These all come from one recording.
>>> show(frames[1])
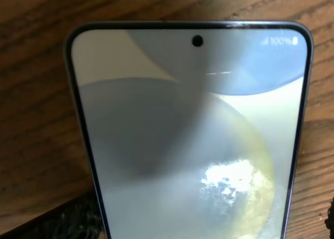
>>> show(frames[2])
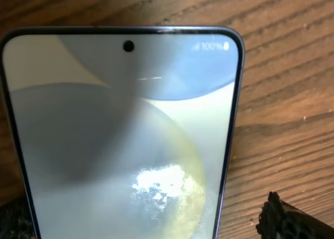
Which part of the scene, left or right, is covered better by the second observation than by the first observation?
Right.
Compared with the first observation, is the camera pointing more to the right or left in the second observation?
Right.
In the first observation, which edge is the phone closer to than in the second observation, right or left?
Right.
